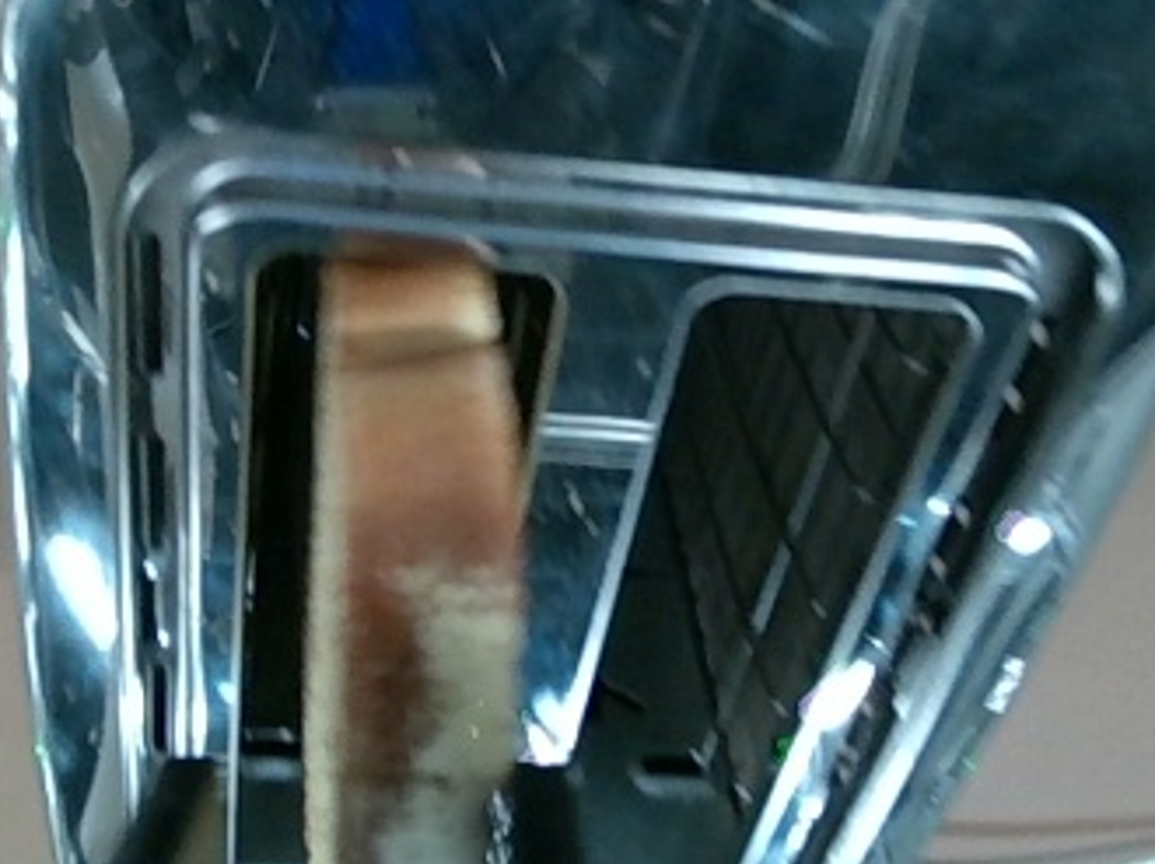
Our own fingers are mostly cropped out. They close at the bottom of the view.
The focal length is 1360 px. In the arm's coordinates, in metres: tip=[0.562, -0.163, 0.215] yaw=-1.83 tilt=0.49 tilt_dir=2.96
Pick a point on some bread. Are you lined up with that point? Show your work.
Bread: pixel (418, 449)
Spot straight below the gripper: (371, 841)
Error right in the image ~ 0.007 m
Error up in the image ~ 0.048 m
Image right, in the arm's axes = (cos(yaw), sin(yaw)) = (cos(-1.83), sin(-1.83)) = (-0.256, -0.967)
Image up, in the arm's axes = (-sin(yaw), cos(yaw)) = (0.967, -0.256)
Move = error right * image right + error up * image up = 0.007 * (-0.256, -0.967) + 0.048 * (0.967, -0.256) = (0.045, -0.019) m
New position = tip + move = (0.562, -0.163) + (0.045, -0.019) = (0.607, -0.182) m
Length of the move = sqrt(0.045**2 + (-0.019)**2) = 0.049 m
Lined up (within 0.02 m)? 0.049 >= 0.02, so no
